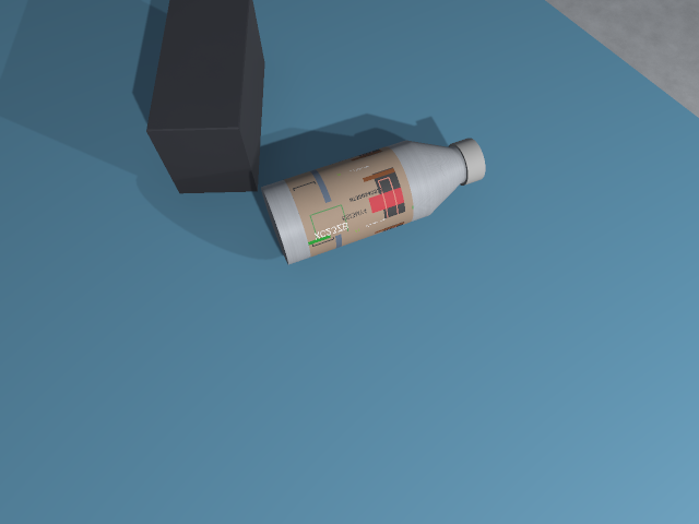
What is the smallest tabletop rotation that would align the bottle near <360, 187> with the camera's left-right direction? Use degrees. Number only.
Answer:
22
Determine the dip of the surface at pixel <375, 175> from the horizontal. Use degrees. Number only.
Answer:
8
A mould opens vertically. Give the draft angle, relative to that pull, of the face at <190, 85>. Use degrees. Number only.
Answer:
90
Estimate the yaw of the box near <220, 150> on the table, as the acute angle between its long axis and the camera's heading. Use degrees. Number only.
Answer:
1
